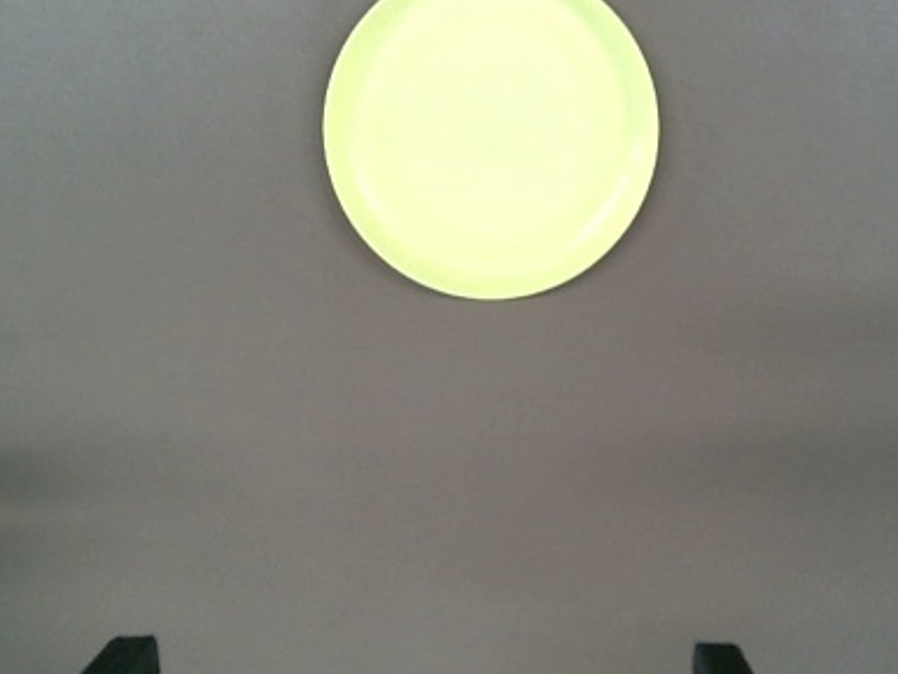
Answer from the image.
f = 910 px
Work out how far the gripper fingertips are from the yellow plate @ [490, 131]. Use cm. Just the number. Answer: 39.0
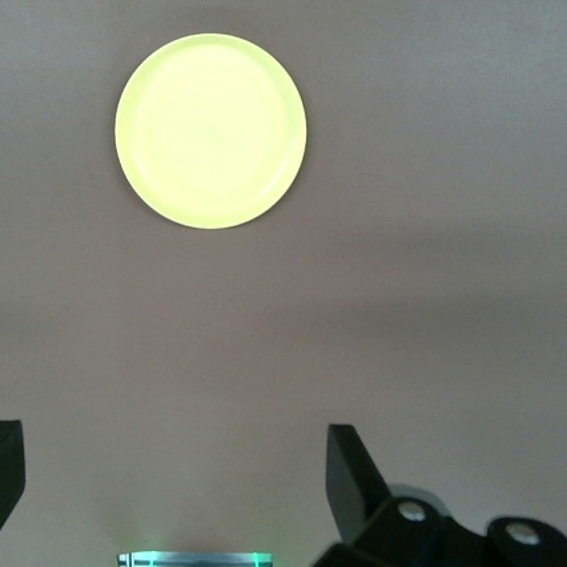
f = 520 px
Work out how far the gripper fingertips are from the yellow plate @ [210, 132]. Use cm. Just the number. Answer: 39.0
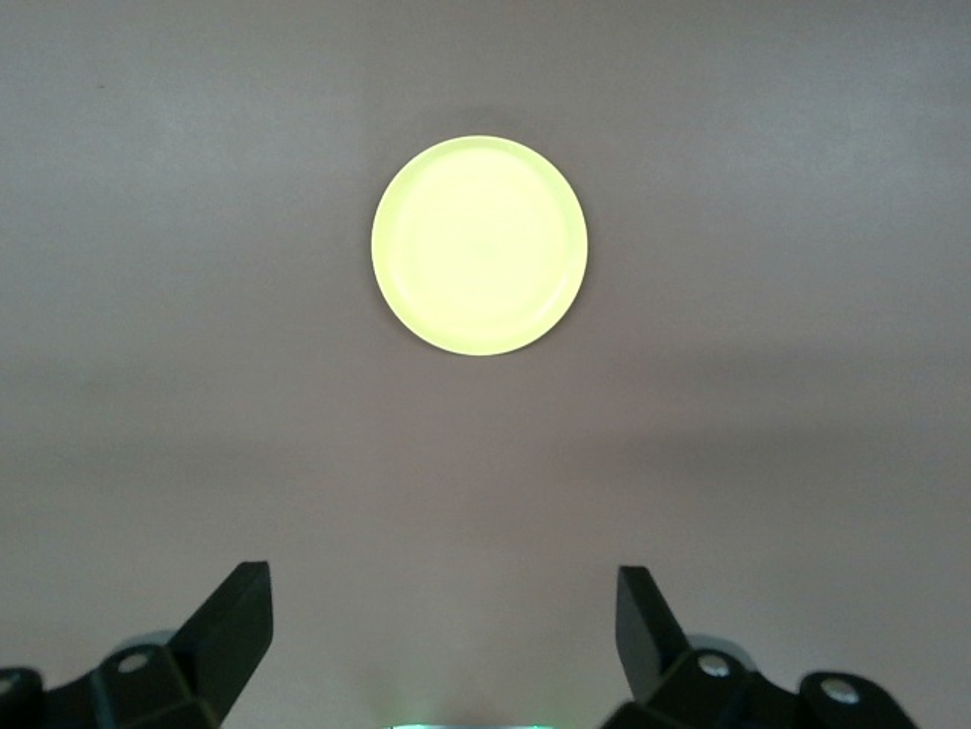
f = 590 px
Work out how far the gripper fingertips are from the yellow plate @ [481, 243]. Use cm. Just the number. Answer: 39.1
